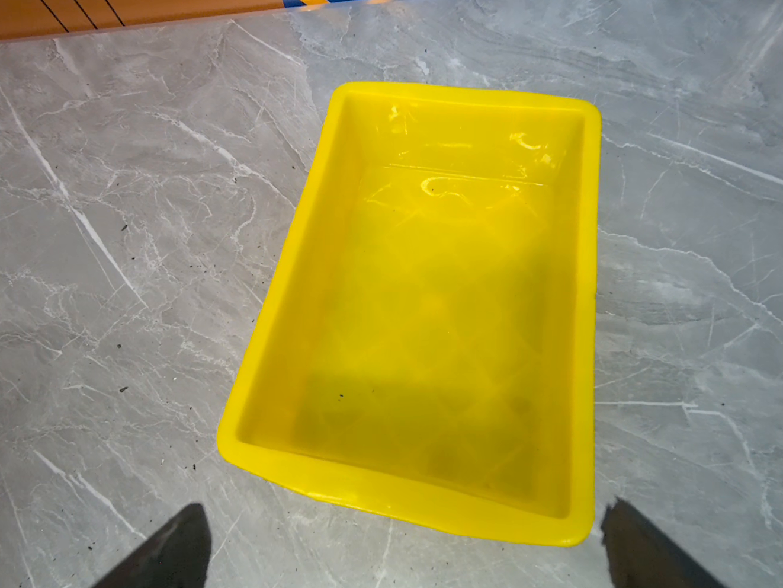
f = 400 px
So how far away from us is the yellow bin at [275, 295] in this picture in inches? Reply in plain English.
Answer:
8.9 in.
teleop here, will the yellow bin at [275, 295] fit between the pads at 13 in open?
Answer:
Yes
